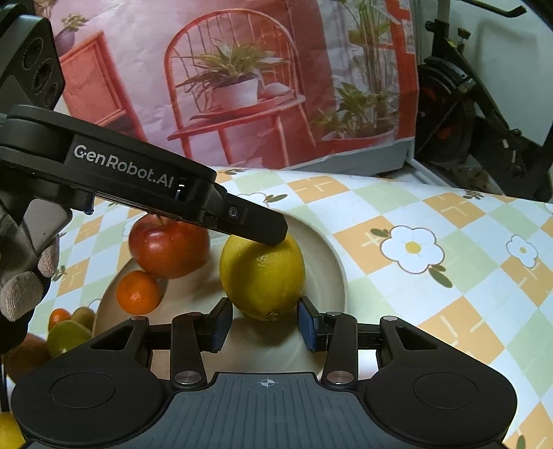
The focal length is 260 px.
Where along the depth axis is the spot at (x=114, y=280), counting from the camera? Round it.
Seen from the camera, the spot at (x=114, y=280) lies at a depth of 0.20 m.

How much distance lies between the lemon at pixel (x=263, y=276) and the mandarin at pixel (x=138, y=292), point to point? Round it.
The segment joining the lemon at pixel (x=263, y=276) and the mandarin at pixel (x=138, y=292) has a length of 0.12 m.

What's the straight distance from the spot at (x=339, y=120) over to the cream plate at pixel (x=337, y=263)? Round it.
The direct distance between the spot at (x=339, y=120) and the cream plate at pixel (x=337, y=263) works out to 0.85 m.

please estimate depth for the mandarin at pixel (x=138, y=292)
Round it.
The z-distance from the camera to the mandarin at pixel (x=138, y=292) is 0.18 m.

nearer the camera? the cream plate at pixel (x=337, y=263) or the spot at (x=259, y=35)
Checking the cream plate at pixel (x=337, y=263) against the spot at (x=259, y=35), the one with less depth is the cream plate at pixel (x=337, y=263).

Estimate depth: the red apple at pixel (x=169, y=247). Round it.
In this image, the depth of the red apple at pixel (x=169, y=247) is roughly 0.18 m.

